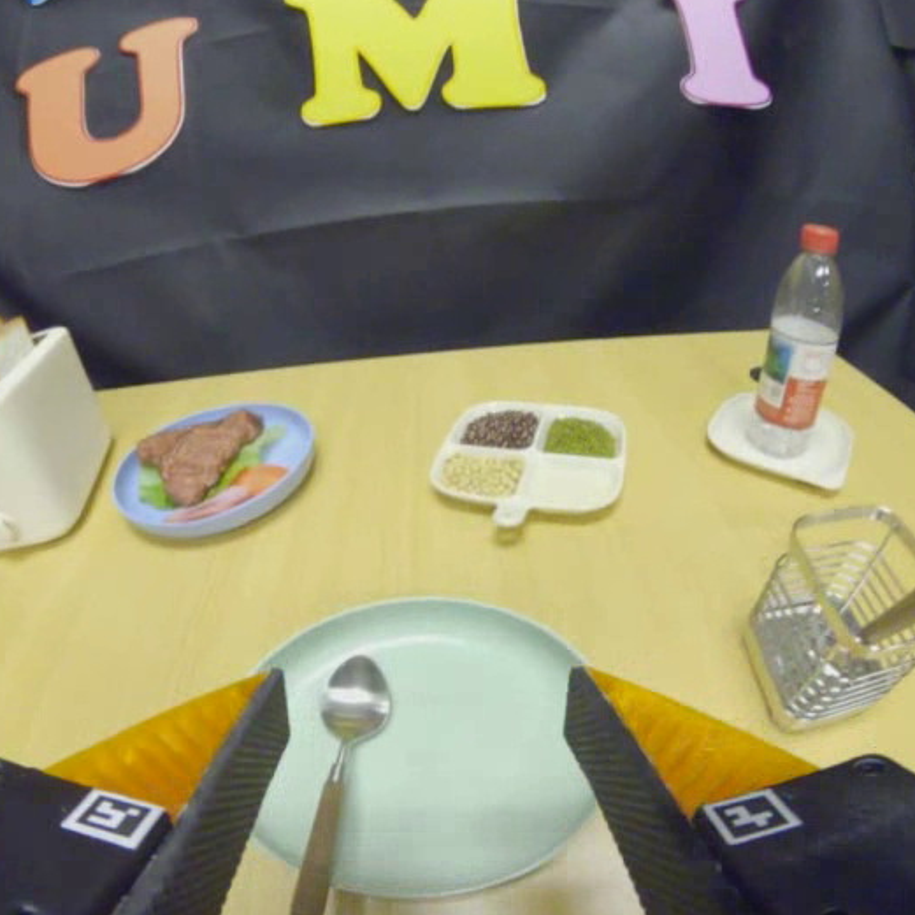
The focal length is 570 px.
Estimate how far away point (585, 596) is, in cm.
34.5
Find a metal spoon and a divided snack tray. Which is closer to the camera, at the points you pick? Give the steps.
Metal spoon: pixel (360, 703), depth ≈ 27.1 cm
Divided snack tray: pixel (562, 483), depth ≈ 44.2 cm
Compare the depths: 27.1 < 44.2
Closer to the camera: metal spoon
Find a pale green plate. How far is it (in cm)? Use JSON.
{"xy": [469, 796], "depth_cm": 22.1}
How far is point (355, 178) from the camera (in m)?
0.724
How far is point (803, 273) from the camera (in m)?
0.367
